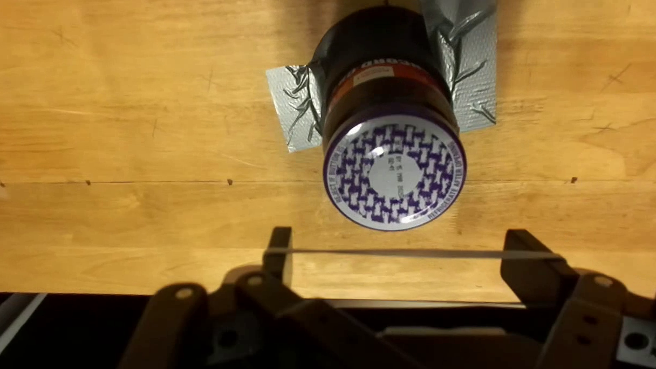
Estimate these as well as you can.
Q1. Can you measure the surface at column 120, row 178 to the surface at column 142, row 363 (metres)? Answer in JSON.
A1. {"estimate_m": 0.32}

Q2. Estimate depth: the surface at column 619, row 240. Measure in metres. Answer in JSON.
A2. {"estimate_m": 0.36}

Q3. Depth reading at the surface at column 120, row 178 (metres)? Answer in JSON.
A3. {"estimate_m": 0.36}

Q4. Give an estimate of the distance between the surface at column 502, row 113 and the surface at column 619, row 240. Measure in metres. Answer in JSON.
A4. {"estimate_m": 0.17}

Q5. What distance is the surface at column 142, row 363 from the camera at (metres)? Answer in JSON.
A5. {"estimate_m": 0.08}

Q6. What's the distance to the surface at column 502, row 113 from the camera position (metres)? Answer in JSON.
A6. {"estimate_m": 0.30}

